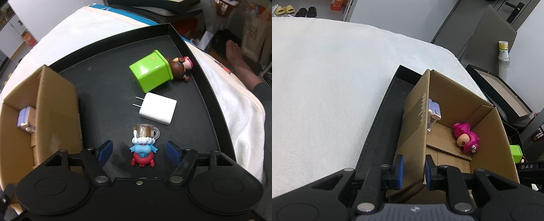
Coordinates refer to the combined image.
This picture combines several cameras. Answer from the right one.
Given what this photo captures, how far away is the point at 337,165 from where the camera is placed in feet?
0.633

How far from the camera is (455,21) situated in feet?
4.569

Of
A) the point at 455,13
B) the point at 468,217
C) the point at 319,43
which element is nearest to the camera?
the point at 468,217

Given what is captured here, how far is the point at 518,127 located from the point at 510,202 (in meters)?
0.813

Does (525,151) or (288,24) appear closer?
(288,24)

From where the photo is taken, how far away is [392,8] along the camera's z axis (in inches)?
50.86

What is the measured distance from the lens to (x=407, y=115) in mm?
239

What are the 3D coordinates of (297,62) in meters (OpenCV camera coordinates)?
(-0.232, -0.104, 0.284)

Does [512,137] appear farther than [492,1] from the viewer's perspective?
No

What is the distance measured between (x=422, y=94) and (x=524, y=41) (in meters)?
1.070

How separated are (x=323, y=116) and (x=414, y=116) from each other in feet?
0.467

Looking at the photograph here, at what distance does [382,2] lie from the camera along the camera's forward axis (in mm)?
1220

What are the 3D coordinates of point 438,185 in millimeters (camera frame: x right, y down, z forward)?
(18, 45, 91)

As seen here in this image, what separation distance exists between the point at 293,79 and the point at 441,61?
48.9 cm

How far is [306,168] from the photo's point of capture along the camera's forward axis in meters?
0.171

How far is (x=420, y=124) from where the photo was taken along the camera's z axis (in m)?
0.173

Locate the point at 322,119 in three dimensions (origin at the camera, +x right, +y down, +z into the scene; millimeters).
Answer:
(-130, 12, 230)

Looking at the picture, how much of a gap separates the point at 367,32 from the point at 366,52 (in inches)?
5.39

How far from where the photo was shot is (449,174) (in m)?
0.087

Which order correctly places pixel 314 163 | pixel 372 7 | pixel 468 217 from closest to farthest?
pixel 468 217 < pixel 314 163 < pixel 372 7

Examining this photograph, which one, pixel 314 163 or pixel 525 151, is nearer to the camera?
pixel 314 163

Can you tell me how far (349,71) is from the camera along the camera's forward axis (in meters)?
0.332

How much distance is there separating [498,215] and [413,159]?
0.106 meters
